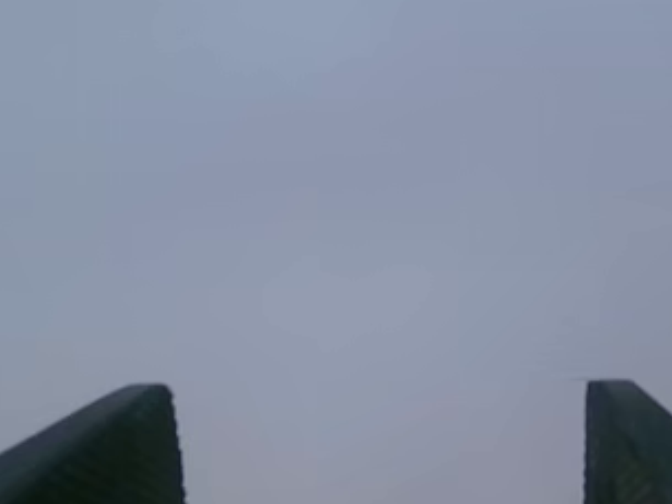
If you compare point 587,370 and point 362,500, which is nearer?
point 587,370

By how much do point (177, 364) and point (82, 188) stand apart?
0.08 metres

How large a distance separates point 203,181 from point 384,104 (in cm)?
6.5

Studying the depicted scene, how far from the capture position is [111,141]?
0.28 m

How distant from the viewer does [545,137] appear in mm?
261

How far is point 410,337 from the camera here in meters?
0.32

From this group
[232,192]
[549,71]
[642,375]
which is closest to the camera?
[549,71]

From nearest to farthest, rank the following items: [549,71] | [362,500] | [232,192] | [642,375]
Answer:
[549,71]
[232,192]
[642,375]
[362,500]

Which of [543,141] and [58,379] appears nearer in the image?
[543,141]

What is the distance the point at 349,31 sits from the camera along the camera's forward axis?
0.24m

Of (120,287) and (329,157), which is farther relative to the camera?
(120,287)

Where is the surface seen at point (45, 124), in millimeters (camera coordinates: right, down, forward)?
(-87, -39, 274)

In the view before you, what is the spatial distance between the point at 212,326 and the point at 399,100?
11.7 centimetres

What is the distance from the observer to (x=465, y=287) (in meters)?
0.30

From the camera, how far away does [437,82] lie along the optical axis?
0.25 metres

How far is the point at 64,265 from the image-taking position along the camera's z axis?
31.1 centimetres

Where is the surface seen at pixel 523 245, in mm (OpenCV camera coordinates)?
(64, -2, 289)

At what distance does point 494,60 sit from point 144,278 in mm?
145

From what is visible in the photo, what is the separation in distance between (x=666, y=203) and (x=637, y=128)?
0.03 meters

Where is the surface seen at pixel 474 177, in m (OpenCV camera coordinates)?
(0.045, -0.024, 0.273)

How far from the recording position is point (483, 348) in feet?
1.05

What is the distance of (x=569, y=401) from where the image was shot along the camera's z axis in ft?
1.10

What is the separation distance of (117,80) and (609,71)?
0.476ft
